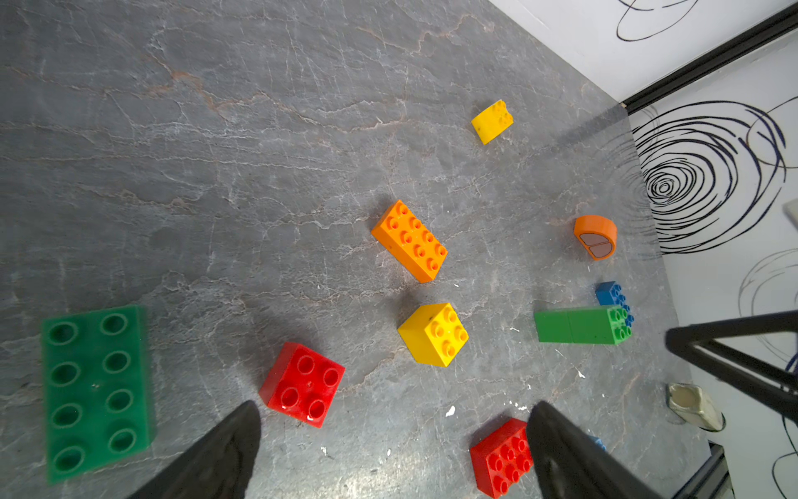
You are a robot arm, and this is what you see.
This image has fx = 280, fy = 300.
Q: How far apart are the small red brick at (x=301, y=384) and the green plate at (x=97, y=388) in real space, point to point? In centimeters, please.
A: 8.6cm
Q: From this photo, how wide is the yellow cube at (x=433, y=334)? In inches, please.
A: 1.8in
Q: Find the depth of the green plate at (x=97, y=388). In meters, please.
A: 0.122m
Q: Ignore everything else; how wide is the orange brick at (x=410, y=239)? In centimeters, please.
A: 3.6cm
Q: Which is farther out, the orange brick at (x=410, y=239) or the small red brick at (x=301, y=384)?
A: The orange brick
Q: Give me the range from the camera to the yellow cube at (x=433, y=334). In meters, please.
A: 0.199m
